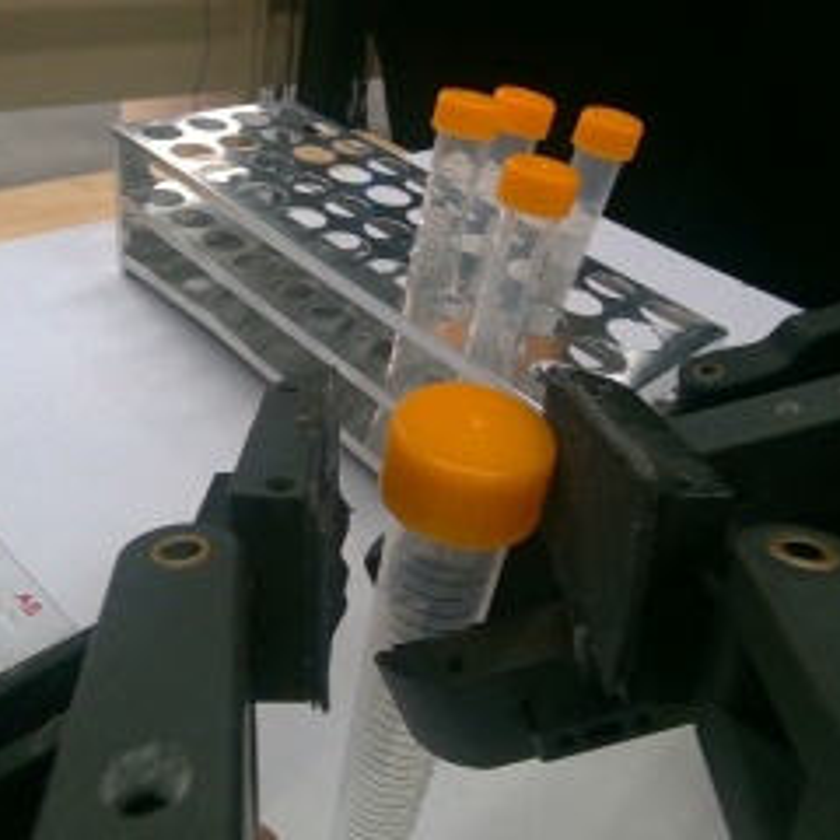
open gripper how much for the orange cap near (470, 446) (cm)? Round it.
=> 2 cm
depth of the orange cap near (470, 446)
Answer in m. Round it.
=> 0.09 m
